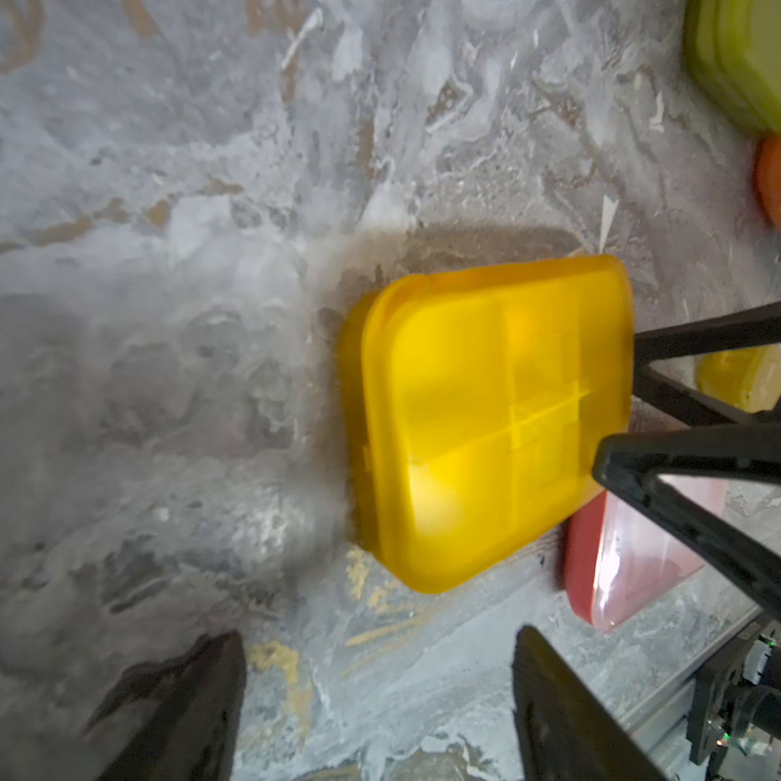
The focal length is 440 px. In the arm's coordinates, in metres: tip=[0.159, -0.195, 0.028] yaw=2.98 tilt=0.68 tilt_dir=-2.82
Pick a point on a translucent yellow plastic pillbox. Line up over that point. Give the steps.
Translucent yellow plastic pillbox: at (487, 418)
Where the gripper would land: (337, 606)
Error right in the image: about 0.029 m
Error up in the image: about 0.044 m
Image right, in the arm's axes = (cos(yaw), sin(yaw)) = (cos(2.98), sin(2.98)) = (-0.987, 0.161)
Image up, in the arm's axes = (-sin(yaw), cos(yaw)) = (-0.161, -0.987)
Move = error right * image right + error up * image up = 0.029 * (-0.987, 0.161) + 0.044 * (-0.161, -0.987) = (-0.036, -0.039) m
New position = tip + move = (0.159, -0.195) + (-0.036, -0.039) = (0.123, -0.234) m
Length of the move = sqrt((-0.036)^2 + (-0.039)^2) = 0.053 m
Lined up before the move (within 0.02 m)? 0.053 >= 0.02, so no
